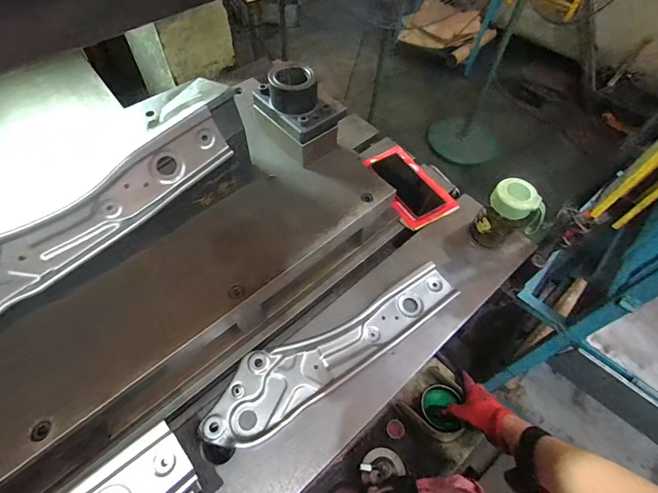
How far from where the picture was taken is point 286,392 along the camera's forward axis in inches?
20.64

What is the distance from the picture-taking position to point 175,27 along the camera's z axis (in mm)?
766

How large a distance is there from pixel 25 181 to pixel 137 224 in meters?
0.164

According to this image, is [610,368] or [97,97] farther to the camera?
[97,97]

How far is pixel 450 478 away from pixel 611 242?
95.4 centimetres

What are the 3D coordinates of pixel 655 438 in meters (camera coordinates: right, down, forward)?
(0.818, 0.481, 0.940)

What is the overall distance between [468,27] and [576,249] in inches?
68.44

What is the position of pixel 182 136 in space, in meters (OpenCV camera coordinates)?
(-0.183, -0.137, 0.443)

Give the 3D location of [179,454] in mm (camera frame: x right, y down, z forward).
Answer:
(-168, 233, 407)

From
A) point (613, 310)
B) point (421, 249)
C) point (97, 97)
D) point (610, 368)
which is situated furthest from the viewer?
point (97, 97)

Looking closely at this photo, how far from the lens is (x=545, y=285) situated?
1675 millimetres

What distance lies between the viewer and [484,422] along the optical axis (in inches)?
21.60

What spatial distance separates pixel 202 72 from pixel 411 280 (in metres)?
0.717

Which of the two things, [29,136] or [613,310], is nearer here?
[613,310]

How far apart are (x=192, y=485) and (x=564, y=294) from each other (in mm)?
1720

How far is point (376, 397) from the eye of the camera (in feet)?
1.766

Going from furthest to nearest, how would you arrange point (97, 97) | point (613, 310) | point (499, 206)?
point (97, 97) > point (613, 310) > point (499, 206)

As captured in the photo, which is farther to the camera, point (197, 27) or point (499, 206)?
point (197, 27)

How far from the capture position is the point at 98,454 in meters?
0.463

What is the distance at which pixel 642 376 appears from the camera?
2.800 ft

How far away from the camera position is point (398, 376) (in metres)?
0.553

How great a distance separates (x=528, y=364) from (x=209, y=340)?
1127mm

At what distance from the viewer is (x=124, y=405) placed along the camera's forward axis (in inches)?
18.92
